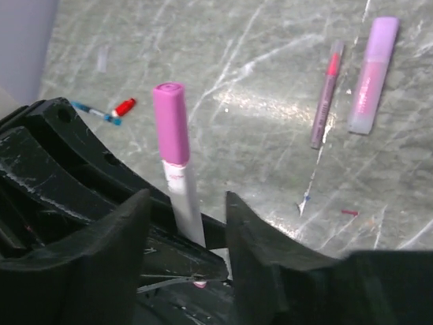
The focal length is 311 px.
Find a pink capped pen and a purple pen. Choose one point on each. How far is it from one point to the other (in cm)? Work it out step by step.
Pink capped pen: at (372, 77), depth ≈ 31.1 cm
Purple pen: at (325, 92), depth ≈ 33.8 cm
Difference across the image ≈ 3.9 cm
Depth difference = 33.8 − 31.1 = 2.7 cm
Straight-line distance = √(difference across the image² + depth difference²) = √(3.9² + 2.7²) = 4.7 cm
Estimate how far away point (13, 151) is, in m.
0.130
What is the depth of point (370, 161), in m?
0.324
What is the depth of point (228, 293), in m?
0.388
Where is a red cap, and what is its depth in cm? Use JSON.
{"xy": [125, 106], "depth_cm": 46.5}
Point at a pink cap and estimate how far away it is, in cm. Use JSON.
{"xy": [171, 124], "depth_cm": 11.9}
